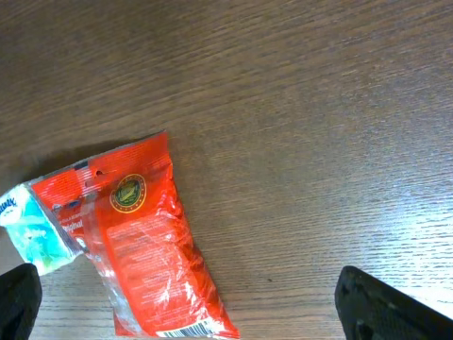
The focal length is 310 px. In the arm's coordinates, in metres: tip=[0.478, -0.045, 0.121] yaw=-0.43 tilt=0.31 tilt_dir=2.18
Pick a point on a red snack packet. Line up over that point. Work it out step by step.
Red snack packet: at (110, 197)
Spot straight below the gripper: (237, 171)
Gap right in the image ≈ -0.085 m
Gap up in the image ≈ -0.019 m
Image right, in the arm's axes = (cos(yaw), sin(yaw)) = (cos(-0.43), sin(-0.43)) = (0.909, -0.417)
Image up, in the arm's axes = (-sin(yaw), cos(yaw)) = (0.417, 0.909)
Move = gap right * image right + gap up * image up = -0.085 * (0.909, -0.417) + (-0.019) * (0.417, 0.909) = (-0.085, 0.018) m
Target = tip + move = (0.478, -0.045) + (-0.085, 0.018) = (0.393, -0.027) m
Length of the move = sqrt((-0.085)^2 + 0.018^2) = 0.087 m
Lined up before moving (within 0.02 m)? 0.087 >= 0.02, so no
